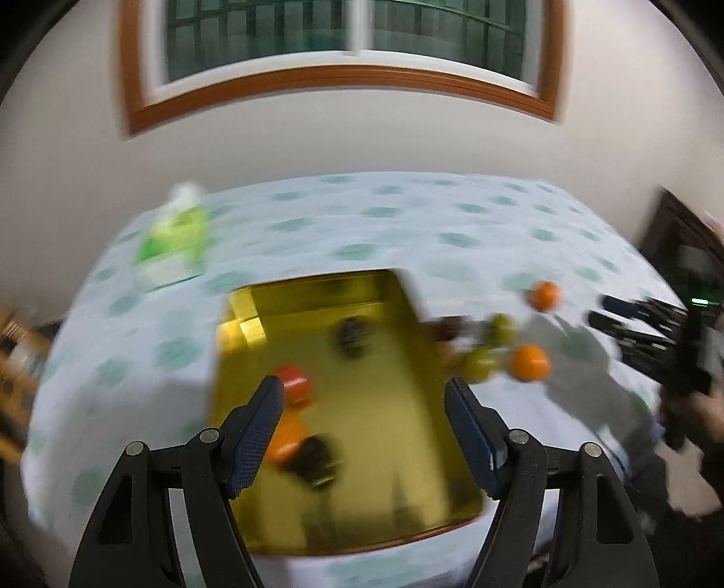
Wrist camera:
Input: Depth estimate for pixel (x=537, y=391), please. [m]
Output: 0.232 m.
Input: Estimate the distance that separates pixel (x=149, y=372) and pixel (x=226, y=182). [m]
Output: 0.702 m.
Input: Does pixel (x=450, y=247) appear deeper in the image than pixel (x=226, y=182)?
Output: No.
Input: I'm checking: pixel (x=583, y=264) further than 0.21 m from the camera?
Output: Yes.
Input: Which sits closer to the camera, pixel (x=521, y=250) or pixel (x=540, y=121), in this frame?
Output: Pixel (x=521, y=250).
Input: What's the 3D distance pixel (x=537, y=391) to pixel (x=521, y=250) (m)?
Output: 0.265 m.
